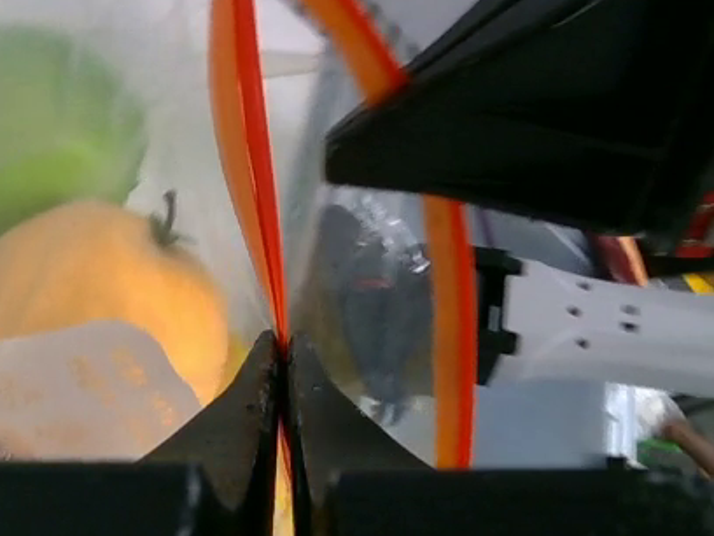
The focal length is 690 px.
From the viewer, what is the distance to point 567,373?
401 millimetres

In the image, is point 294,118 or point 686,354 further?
point 294,118

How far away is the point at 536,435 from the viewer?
0.707 m

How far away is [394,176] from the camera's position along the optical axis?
175mm

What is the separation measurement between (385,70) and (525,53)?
37mm

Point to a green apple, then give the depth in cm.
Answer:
[23,119], 34.7 cm

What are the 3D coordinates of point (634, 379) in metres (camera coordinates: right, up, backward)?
(0.153, -0.062, -0.396)

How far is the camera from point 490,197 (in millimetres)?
167

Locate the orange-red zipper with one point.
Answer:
(235, 100)

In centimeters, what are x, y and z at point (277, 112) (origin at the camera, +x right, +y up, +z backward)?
(-6.0, 11.6, -50.8)

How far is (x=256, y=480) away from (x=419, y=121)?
0.112m

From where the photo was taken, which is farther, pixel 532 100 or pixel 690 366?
pixel 690 366

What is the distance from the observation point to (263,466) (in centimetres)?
7.9

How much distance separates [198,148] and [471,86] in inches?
12.33

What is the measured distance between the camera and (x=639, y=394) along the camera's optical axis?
3.007 ft

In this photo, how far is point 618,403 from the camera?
34.05 inches

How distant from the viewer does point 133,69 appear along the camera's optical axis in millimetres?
414

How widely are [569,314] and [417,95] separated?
26.1cm

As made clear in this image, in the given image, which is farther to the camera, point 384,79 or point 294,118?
point 294,118

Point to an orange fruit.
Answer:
(93,296)
